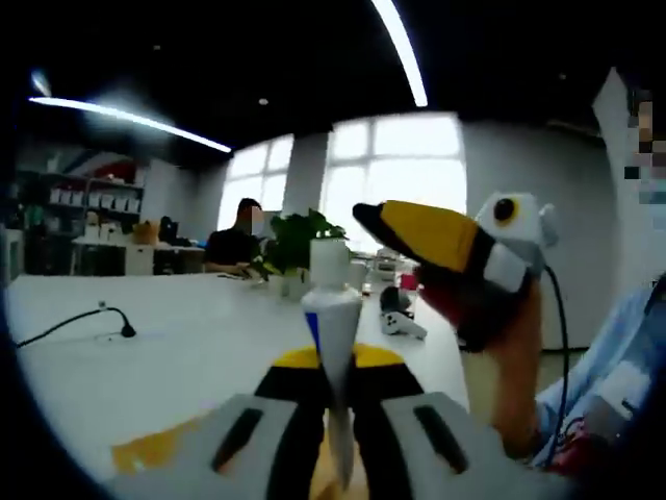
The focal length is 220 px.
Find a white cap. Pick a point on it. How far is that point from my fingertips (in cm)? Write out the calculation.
Where the fingertips would meet: pixel (335, 331), depth ≈ 12.4 cm
White cap: pixel (329, 254), depth ≈ 8.7 cm
Ahead = object depth - fingertip depth = 8.7 - 12.4 = -3.7 cm
Right of the fingertips ≈ -0.1 cm
Down from the fingertips ≈ -4.8 cm
Distance = √(ahead² + right² + down²) = √((-3.7)² + (-0.1)² + (-4.8)²) = 6.1 cm
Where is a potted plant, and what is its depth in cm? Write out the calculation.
Location: (283, 260)
Edges: (272, 278), (319, 213)
Span in the image = √((319 - 272)² + (278 - 213)²) = 80 px
Physical span ≈ 31.7 cm
Depth = focal length × physical span / span in the image = 220 × 31.7 / 80 = 87.2 cm
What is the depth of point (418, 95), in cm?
196.2
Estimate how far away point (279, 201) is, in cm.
312.7
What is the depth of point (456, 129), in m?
2.062
